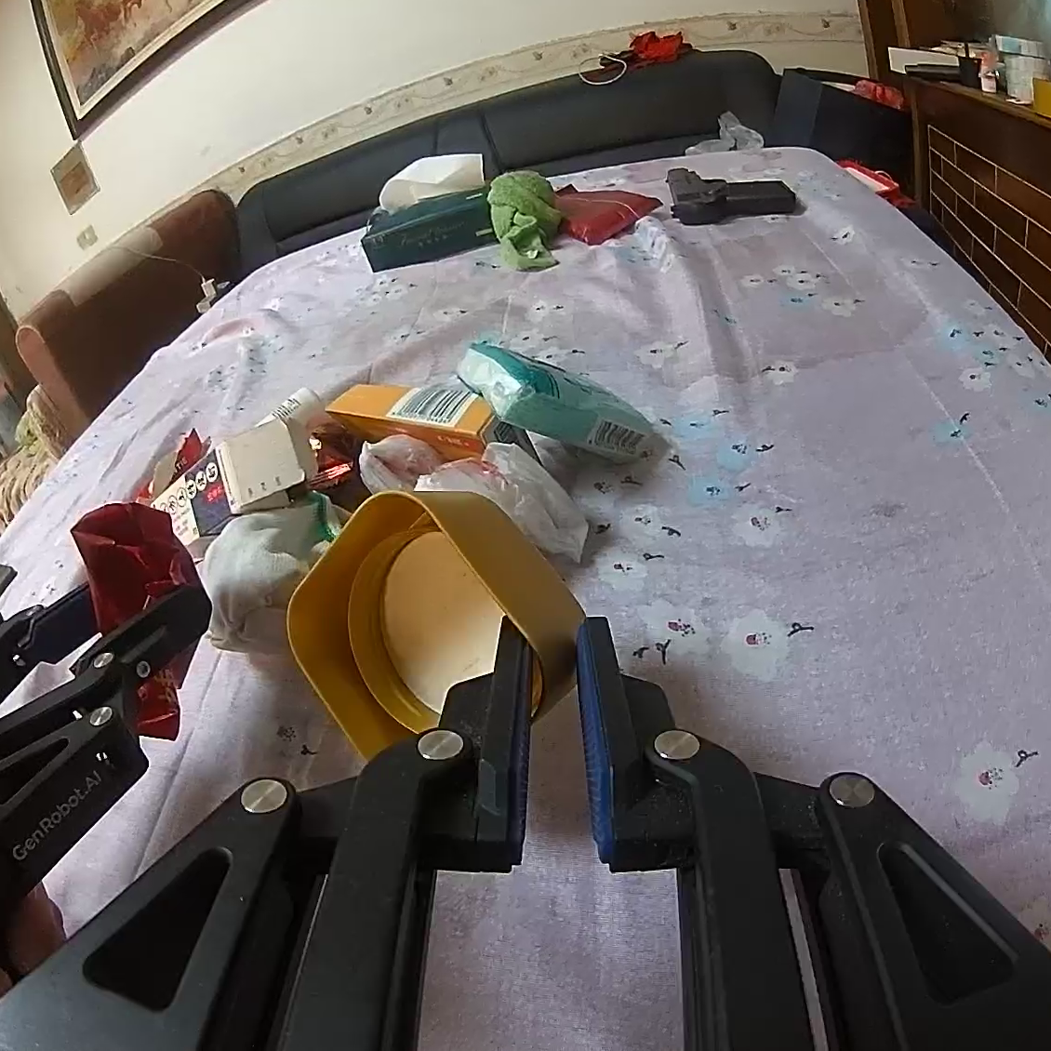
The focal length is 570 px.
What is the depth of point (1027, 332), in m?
0.627
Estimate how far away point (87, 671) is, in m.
0.113
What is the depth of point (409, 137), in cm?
145.5
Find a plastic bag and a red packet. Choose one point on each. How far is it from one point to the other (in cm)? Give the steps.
Plastic bag: pixel (507, 473), depth ≈ 20.4 cm
Red packet: pixel (135, 562), depth ≈ 15.6 cm
Gap in the image plane ≈ 12.9 cm
Depth gap = 20.4 − 15.6 = 4.8 cm
Straight-line distance = √(gap in the image plane² + depth gap²) = √(12.9² + 4.8²) = 13.8 cm
